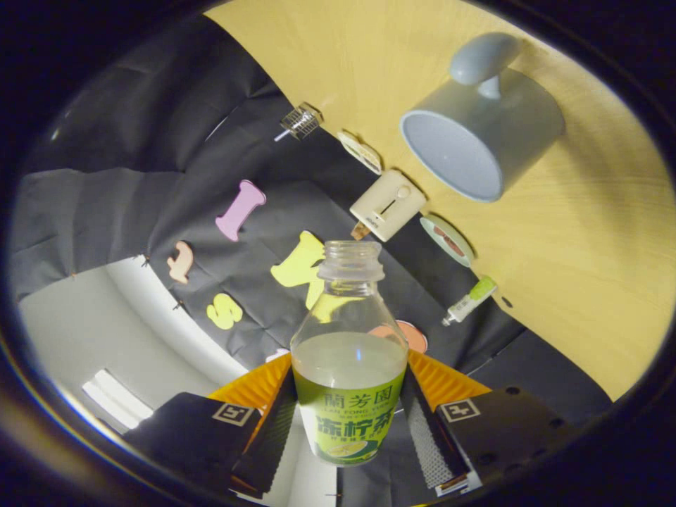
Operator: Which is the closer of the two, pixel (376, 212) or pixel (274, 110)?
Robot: I'd say pixel (376, 212).
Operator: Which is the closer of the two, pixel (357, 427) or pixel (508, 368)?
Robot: I'd say pixel (357, 427).
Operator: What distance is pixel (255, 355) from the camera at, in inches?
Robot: It's about 38 inches away.
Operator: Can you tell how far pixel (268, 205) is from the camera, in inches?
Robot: I'd estimate 33 inches.
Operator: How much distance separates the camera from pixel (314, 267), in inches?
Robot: 33 inches or so.
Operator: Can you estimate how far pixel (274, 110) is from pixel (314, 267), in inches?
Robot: It's about 30 inches.
